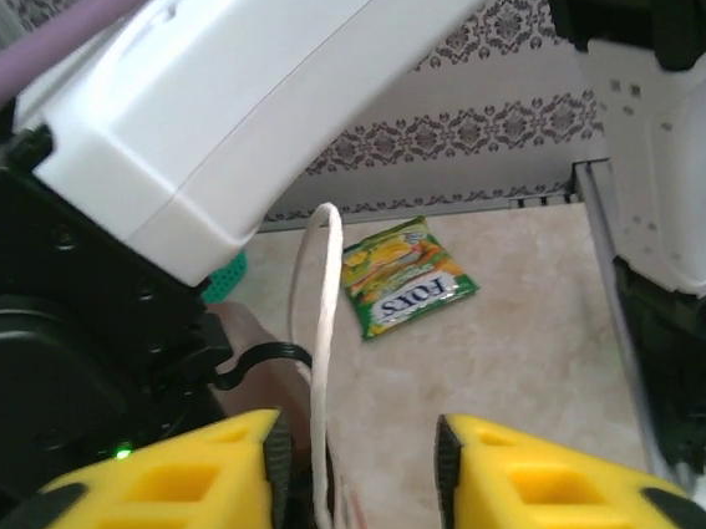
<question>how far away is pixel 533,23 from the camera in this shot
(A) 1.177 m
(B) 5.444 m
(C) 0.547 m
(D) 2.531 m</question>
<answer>C</answer>
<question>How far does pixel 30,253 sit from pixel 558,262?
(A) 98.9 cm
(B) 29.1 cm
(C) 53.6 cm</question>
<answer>C</answer>
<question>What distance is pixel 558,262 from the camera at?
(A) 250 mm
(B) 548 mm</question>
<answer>B</answer>
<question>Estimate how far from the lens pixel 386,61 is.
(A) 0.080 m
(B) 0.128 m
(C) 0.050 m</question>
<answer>B</answer>
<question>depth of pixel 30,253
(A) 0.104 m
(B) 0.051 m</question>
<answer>A</answer>
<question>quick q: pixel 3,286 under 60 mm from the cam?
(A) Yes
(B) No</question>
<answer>B</answer>
